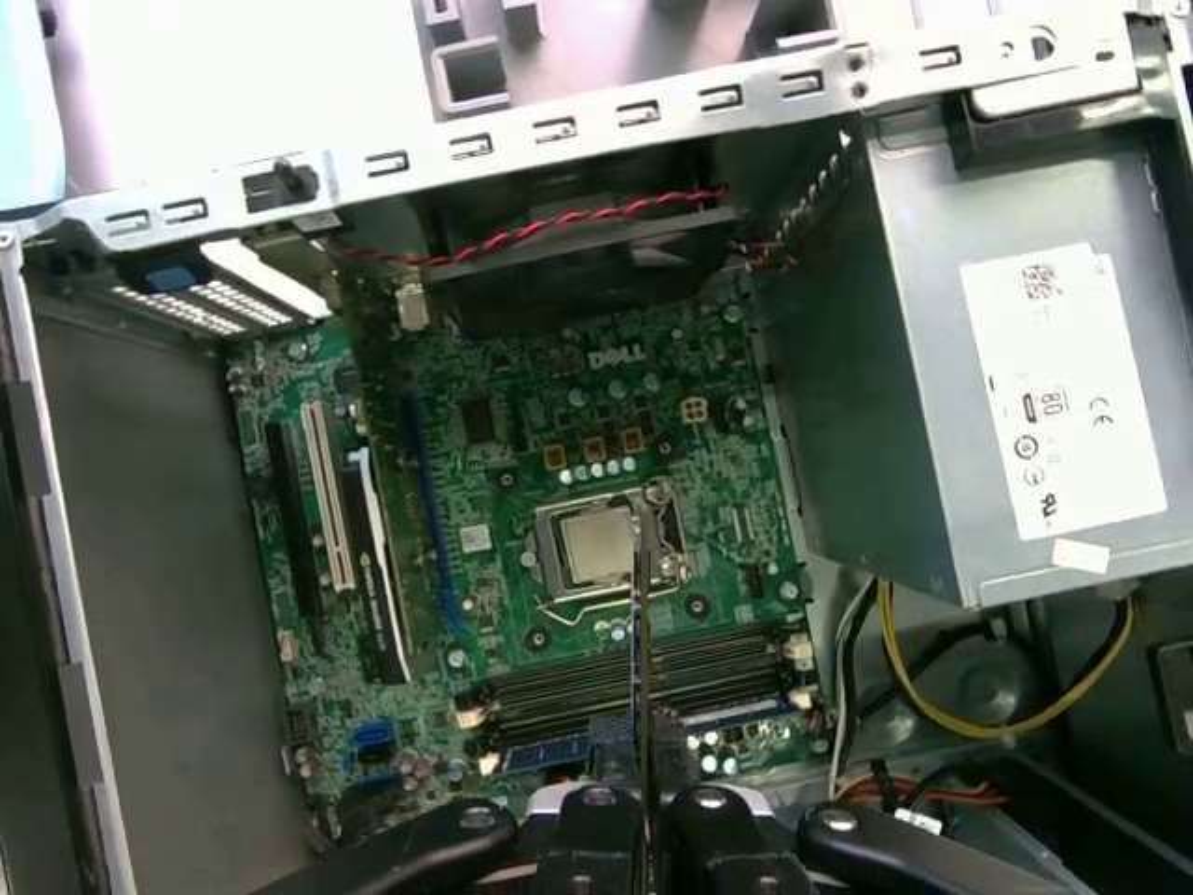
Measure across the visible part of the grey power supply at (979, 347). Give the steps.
Real size ≈ 12.0 cm
Edge pixels: (969, 175), (996, 605)
Size in pixels = √((996 − 969)² + (605 − 175)²) = 431 px
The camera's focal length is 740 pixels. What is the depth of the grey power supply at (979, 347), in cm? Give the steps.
Depth = focal length × real size / size in pixels = 740 × 12.0 / 431 = 20.6 cm
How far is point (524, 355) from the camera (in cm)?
34.6
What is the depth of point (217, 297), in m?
0.281
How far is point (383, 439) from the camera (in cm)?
28.4
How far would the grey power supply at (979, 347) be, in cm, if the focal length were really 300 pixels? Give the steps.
Depth = focal length × real size / size in pixels = 300 × 12.0 / 431 = 8.4 cm
